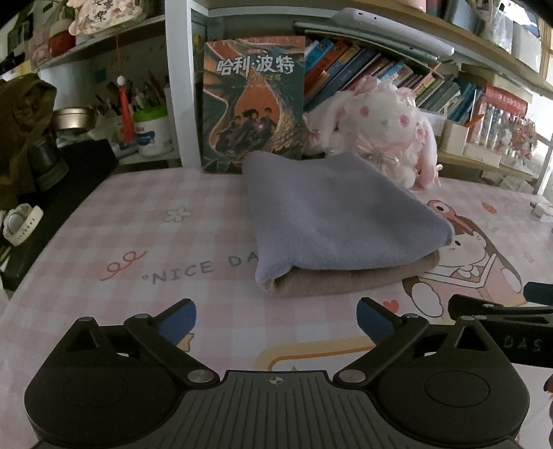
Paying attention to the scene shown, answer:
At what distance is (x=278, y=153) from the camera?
0.39m

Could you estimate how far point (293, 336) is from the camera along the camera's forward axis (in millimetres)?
198

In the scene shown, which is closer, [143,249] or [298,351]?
[298,351]

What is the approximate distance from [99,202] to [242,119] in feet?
0.92

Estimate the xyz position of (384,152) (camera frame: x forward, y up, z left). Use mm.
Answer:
(360, 133, -165)

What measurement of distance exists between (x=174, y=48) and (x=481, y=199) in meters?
0.62

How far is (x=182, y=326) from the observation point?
11.1 cm

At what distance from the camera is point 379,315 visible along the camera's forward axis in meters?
0.10

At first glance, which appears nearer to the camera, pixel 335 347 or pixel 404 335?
pixel 404 335

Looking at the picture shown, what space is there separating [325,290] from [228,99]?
0.32 m

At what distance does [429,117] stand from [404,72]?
11.2cm

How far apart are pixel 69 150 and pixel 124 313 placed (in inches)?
16.30

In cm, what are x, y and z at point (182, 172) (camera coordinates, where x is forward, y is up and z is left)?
(42.8, 11.6, 16.9)

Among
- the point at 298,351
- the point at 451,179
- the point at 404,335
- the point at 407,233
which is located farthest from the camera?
the point at 451,179

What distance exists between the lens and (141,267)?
0.826ft

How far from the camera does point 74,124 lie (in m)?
0.39

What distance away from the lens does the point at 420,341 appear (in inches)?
2.97

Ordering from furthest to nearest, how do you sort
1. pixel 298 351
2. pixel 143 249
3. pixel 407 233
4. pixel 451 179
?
1. pixel 451 179
2. pixel 143 249
3. pixel 407 233
4. pixel 298 351

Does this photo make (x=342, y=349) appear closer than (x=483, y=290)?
Yes

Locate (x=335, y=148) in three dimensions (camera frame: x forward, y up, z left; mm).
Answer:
(389, 143, -93)

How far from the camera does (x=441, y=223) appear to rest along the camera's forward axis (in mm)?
208

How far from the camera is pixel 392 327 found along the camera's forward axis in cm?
9.0

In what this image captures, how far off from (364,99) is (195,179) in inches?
11.82
